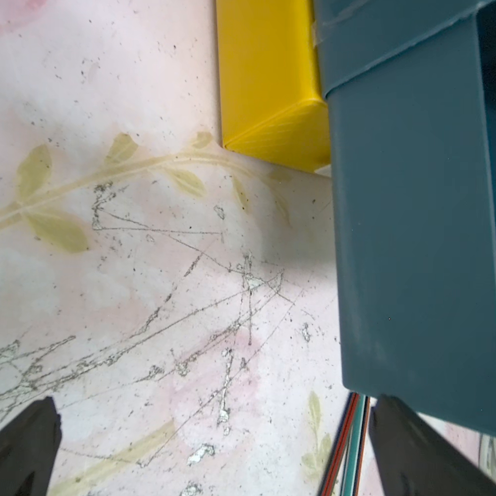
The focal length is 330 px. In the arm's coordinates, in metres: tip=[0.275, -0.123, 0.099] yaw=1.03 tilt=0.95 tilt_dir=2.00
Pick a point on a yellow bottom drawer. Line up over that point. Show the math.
Yellow bottom drawer: at (266, 58)
Going straight down, the gripper lands at: (107, 383)
Gap right in the image ≈ 0.056 m
Gap up in the image ≈ 0.161 m
Image right, in the arm's axes = (cos(yaw), sin(yaw)) = (cos(1.03), sin(1.03)) = (0.515, 0.857)
Image up, in the arm's axes = (-sin(yaw), cos(yaw)) = (-0.857, 0.515)
Move = gap right × image right + gap up × image up = 0.056 × (0.515, 0.857) + 0.161 × (-0.857, 0.515) = (-0.109, 0.131) m
New position = tip + move = (0.275, -0.123) + (-0.109, 0.131) = (0.166, 0.008) m
Distance to move = √((-0.109)² + 0.131²) = 0.170 m
Already lined up (within 0.02 m)? 0.170 ≥ 0.02, so no
